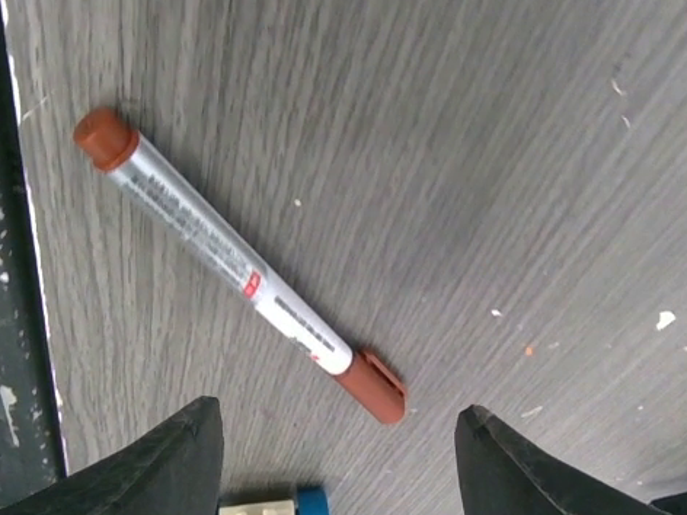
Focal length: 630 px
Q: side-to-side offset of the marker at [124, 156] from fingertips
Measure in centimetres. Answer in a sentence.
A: The sideways correction needed to align the end effector with the marker at [124, 156] is 3.9 centimetres left.
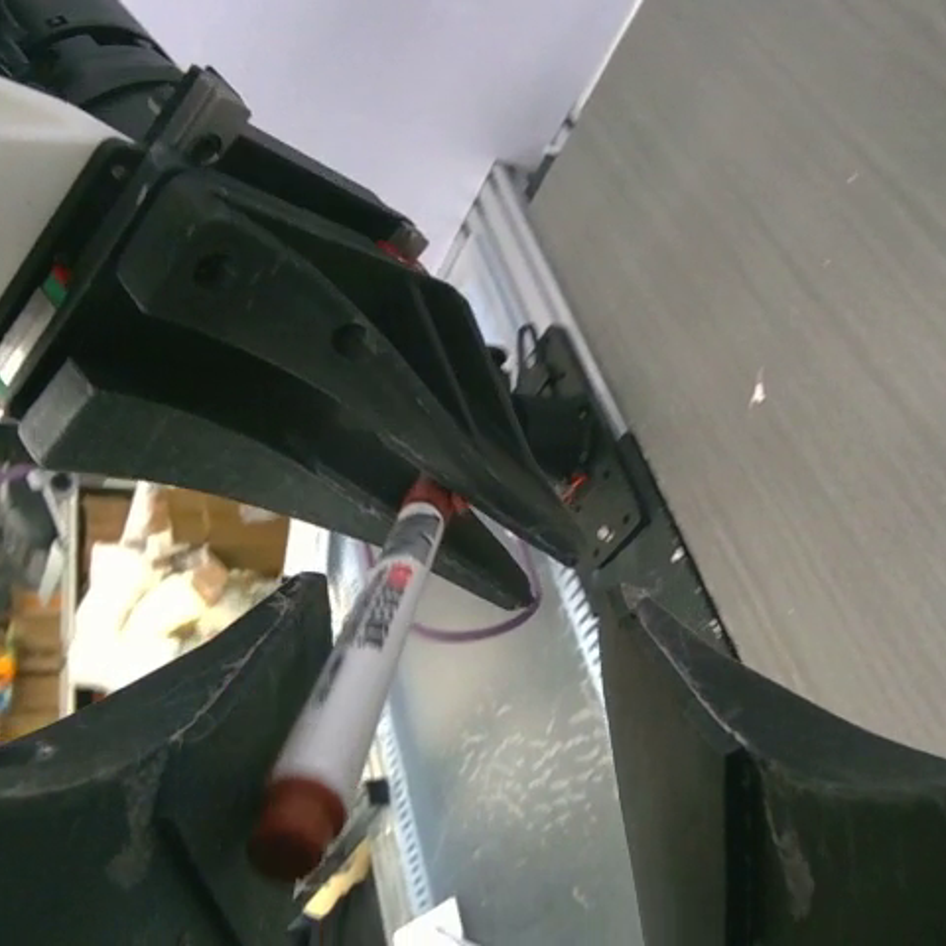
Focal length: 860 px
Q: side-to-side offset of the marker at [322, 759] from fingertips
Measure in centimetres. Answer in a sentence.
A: The sideways correction needed to align the end effector with the marker at [322, 759] is 1.6 centimetres left.
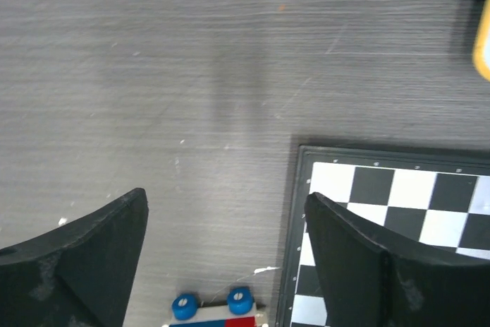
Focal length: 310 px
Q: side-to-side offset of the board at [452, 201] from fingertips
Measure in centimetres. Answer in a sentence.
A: The sideways correction needed to align the end effector with the board at [452, 201] is 19.9 centimetres right.
